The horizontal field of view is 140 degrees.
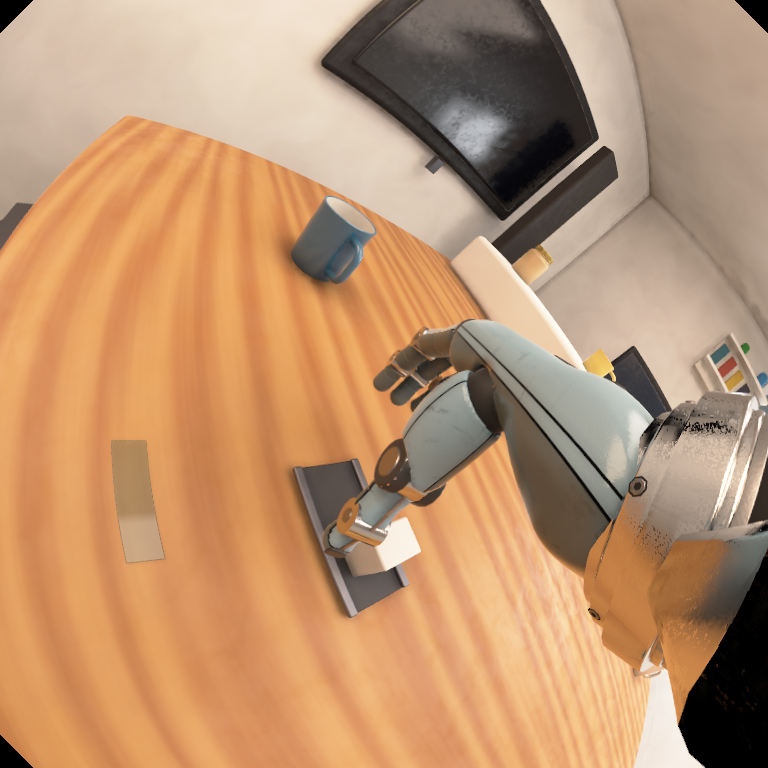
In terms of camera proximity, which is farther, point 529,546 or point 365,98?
point 365,98

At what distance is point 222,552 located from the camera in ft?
0.511

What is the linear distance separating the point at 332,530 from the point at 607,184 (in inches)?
86.24

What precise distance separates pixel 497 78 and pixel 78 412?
1664 millimetres

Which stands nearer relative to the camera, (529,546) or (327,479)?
(327,479)

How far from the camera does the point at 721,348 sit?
4.842 feet

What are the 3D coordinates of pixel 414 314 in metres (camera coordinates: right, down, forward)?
(0.056, -0.127, 0.563)

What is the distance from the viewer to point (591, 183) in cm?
125.0

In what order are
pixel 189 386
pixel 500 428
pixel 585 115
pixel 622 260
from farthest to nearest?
pixel 622 260, pixel 585 115, pixel 189 386, pixel 500 428

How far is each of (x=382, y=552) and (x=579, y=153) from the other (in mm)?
2286

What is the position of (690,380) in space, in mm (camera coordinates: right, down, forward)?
(2631, -30, 1773)

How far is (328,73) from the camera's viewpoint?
74.9cm

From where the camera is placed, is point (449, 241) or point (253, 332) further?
point (449, 241)

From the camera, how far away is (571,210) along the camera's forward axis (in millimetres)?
1424

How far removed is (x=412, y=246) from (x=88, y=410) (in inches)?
35.63

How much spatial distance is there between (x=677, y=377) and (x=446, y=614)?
2.979 m

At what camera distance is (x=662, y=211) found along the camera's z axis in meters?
1.832

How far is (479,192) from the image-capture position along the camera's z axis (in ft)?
4.828

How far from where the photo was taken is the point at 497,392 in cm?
9.5

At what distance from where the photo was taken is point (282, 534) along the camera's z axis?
0.190 m

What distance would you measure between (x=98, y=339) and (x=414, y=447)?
9.22 inches

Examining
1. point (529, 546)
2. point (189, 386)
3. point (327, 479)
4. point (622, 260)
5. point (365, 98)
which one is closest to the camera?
point (189, 386)

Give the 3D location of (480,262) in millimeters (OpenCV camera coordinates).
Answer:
(322, -406, 960)
